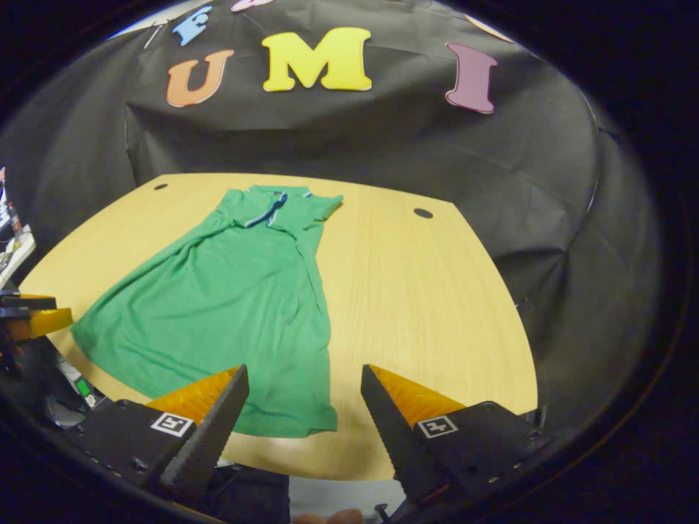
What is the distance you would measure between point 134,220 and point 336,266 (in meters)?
0.522

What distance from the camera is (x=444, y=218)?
0.589 m

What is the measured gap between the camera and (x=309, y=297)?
1.009 ft

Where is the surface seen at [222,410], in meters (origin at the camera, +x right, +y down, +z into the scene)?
(-0.058, 0.084, 0.080)

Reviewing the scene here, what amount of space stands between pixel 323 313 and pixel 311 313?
1.6 cm

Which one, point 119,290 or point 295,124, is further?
point 295,124

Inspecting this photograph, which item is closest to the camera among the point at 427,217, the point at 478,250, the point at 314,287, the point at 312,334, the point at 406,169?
the point at 312,334

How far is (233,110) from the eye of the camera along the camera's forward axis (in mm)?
558

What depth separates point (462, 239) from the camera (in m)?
0.512

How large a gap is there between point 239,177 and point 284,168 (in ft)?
0.512

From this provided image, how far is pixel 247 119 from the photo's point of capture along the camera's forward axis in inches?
23.12

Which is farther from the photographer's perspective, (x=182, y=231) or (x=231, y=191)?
(x=231, y=191)

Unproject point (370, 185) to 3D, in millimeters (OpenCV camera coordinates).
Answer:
(78, -282, 723)

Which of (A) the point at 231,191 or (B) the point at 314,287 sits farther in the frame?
(A) the point at 231,191

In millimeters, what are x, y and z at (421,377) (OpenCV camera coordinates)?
(92, 151, 236)

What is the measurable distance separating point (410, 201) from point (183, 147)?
88.5 centimetres

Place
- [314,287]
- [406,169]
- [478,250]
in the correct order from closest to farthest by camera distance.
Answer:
[314,287] < [478,250] < [406,169]

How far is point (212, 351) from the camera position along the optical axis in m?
0.212

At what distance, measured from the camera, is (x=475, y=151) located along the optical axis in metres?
0.555

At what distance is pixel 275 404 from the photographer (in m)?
0.184

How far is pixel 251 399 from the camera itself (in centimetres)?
18.1

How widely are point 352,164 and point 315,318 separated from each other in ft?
1.936

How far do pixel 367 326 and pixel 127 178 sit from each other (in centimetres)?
119.7
